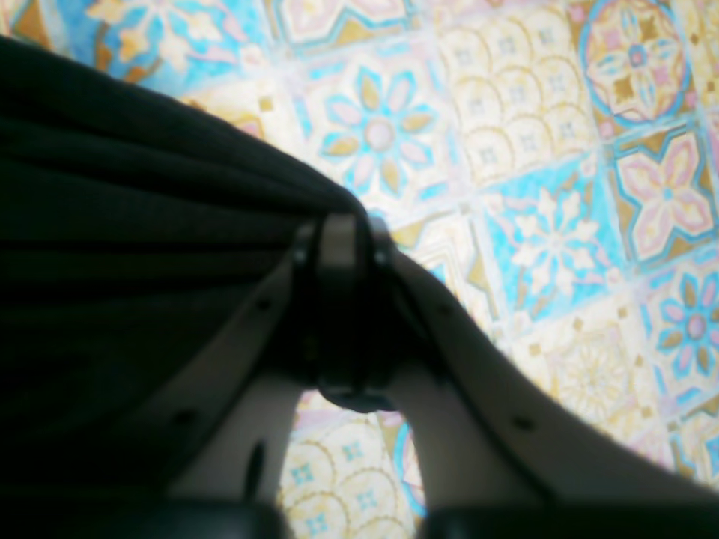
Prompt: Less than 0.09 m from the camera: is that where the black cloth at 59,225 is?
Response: Nope

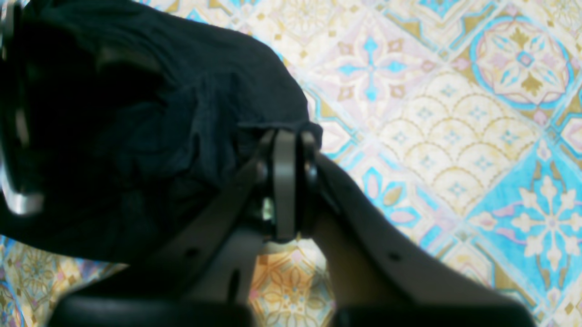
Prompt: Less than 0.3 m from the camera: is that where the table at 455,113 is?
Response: Yep

